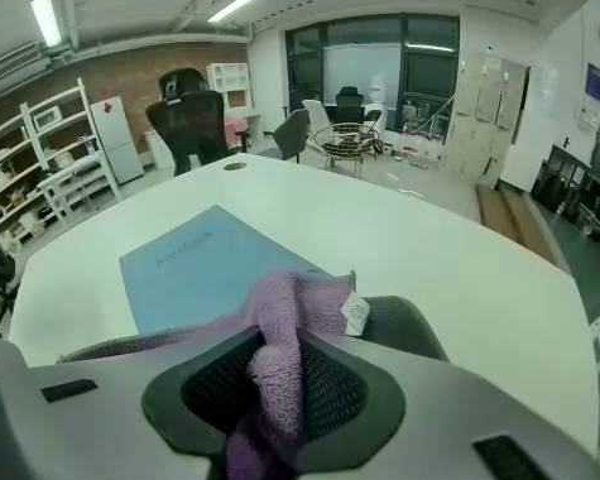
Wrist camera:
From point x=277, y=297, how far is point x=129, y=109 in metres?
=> 4.50 m
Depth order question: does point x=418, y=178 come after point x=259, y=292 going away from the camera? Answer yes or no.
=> yes
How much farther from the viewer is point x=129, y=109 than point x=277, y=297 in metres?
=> 2.16 m
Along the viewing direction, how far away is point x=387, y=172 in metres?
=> 2.46 m
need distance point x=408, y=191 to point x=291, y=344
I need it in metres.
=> 2.41 m
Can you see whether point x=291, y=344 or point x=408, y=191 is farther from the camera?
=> point x=408, y=191
